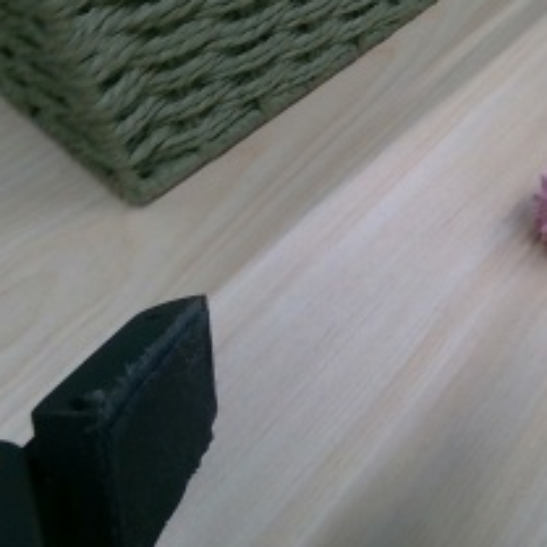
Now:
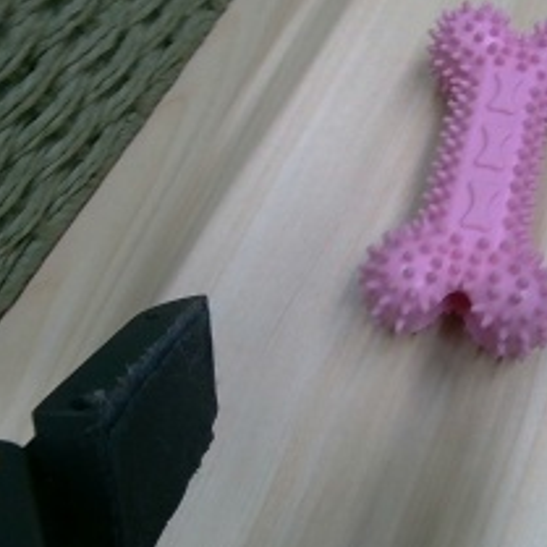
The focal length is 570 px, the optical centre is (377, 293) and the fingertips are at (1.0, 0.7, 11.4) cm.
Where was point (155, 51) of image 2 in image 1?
[387, 3]
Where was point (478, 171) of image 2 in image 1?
out of view
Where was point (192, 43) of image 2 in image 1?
[410, 12]
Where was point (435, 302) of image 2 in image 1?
out of view
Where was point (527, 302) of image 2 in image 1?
out of view
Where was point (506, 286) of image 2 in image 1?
out of view
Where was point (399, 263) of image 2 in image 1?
out of view
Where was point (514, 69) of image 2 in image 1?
out of view
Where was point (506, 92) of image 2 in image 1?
out of view
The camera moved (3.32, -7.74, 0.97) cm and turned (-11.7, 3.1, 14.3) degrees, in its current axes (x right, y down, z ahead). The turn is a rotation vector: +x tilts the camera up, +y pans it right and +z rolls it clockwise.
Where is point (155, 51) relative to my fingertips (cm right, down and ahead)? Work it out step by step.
Match in image 1: (387, 3)
Lens distortion: small
With the camera's turn undone = (387, 3) rotated by (11.7, -3.1, -14.3) degrees = (257, -152)
Disparity in y = -152 − 51 = -203 px
Pixels from centre = -152 − 293 = -445 px
Depth = (focal length × move down − pixels from centre × move ahead) ÷ disparity = (570 × (-7.74) − (-445) × 0.97) ÷ (-203) = (-4411.8 − (-431.65)) ÷ (-203) = -3980.15 ÷ (-203) = 19.6 cm
Right of the camera = (x − centre x) × depth ÷ focal length = (155 − 377) × 19.6 ÷ 570 = -7.6 cm
Down from the camera = (y − centre y) × depth ÷ focal length = (51 − 293) × 19.6 ÷ 570 = -8.3 cm
Offset = (right, down, depth) − fingertips = (-7.6, -8.3, 19.6) − (1.0, 0.7, 11.4) = (-8.6, -9.0, 8.2) cm
If I closed now, would that point be between the fingertips? no
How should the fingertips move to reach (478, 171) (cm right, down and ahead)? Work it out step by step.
Match in image 1: out of view, so can't triangulate
Depth ≈ 16.6 cm
Right of the camera = (x − centre x) × depth ÷ focal length = (478 − 377) × 16.6 ÷ 570 = 2.9 cm
Down from the camera = (y − centre y) × depth ÷ focal length = (171 − 293) × 16.6 ÷ 570 = -3.6 cm
Offset = (right, down, depth) − fingertips = (2.9, -3.6, 16.6) − (1.0, 0.7, 11.4) = (1.9, -4.3, 5.2) cm
If I closed now, would that point be between the fingertips? no
